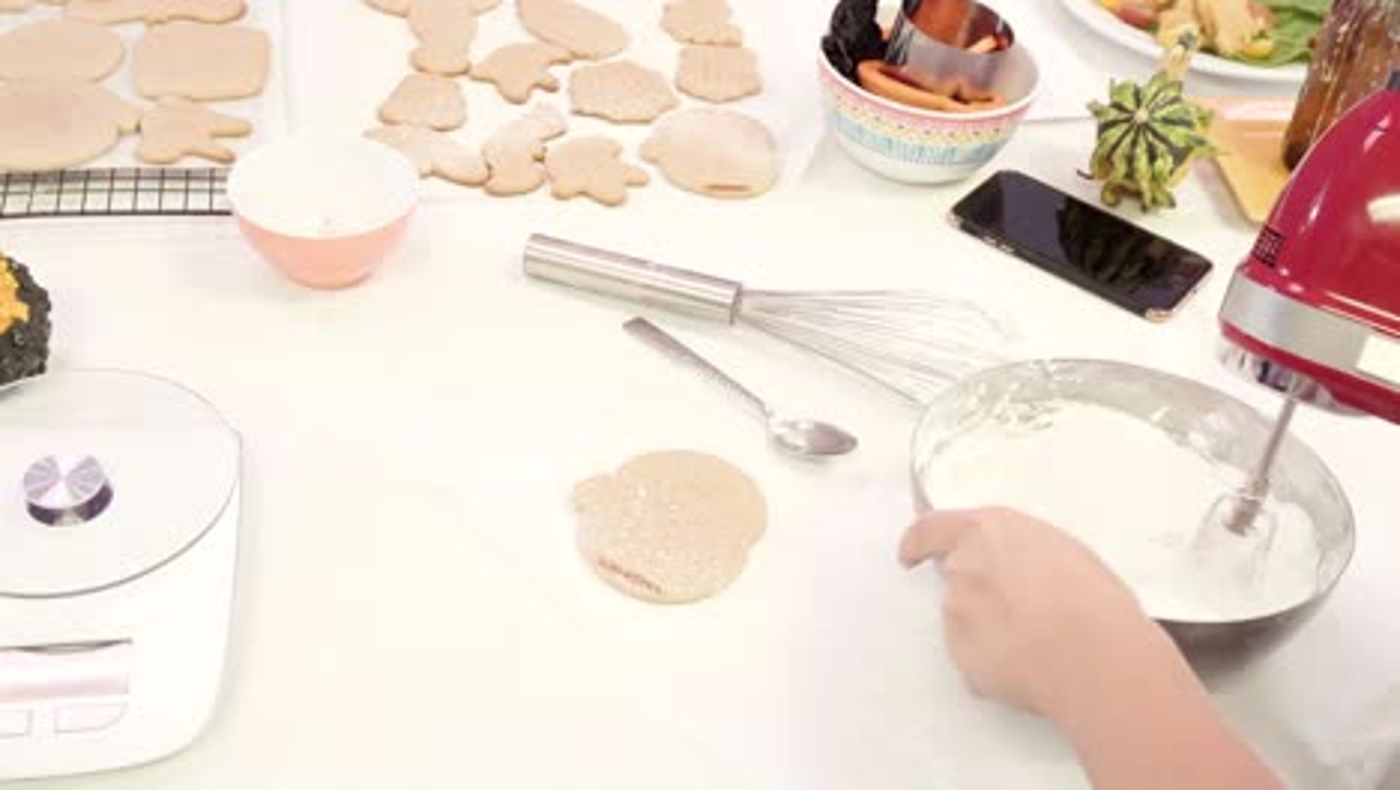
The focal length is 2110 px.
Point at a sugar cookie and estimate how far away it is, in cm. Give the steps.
Position in the image: (668, 525)
Opposite edges: (578, 534), (767, 516)
Apparent size = √((767 - 578)² + (534 - 516)²) = 190 px
Physical size ≈ 9.3 cm
Depth = focal length · physical size / apparent size = 2110 · 9.3 / 190 = 103.3 cm
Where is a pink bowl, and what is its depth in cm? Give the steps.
Position in the image: (324, 207)
Opposite edges: (228, 198), (411, 207)
Apparent size = √((411 - 228)² + (207 - 198)²) = 183 px
Physical size ≈ 10.2 cm
Depth = focal length · physical size / apparent size = 2110 · 10.2 / 183 = 117.6 cm
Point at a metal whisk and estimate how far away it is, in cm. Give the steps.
Position in the image: (800, 318)
Opposite edges: (525, 258), (1003, 360)
Apparent size = √((1003 - 525)² + (360 - 258)²) = 489 px
Physical size ≈ 27.1 cm
Depth = focal length · physical size / apparent size = 2110 · 27.1 / 489 = 116.9 cm
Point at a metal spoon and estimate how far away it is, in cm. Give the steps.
Position in the image: (776, 423)
Opposite edges: (629, 321), (842, 453)
Apparent size = √((842 - 629)² + (453 - 321)²) = 251 px
Physical size ≈ 12.9 cm
Depth = focal length · physical size / apparent size = 2110 · 12.9 / 251 = 108.4 cm
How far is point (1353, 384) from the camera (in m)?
0.904
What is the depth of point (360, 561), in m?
1.007
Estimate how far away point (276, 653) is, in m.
0.964
